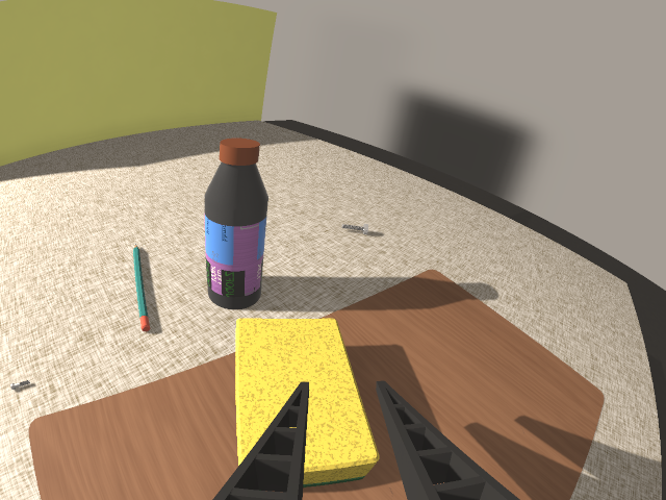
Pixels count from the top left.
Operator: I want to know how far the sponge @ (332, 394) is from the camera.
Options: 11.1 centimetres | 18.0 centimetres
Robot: 18.0 centimetres
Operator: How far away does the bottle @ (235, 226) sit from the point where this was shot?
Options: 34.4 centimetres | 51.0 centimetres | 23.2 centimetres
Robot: 23.2 centimetres
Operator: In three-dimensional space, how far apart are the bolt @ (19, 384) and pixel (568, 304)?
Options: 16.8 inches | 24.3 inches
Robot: 24.3 inches
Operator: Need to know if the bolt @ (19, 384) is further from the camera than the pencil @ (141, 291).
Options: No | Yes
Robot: No
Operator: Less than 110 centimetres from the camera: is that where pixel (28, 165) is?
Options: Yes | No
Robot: Yes
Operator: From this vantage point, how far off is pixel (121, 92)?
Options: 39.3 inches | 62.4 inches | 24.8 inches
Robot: 24.8 inches
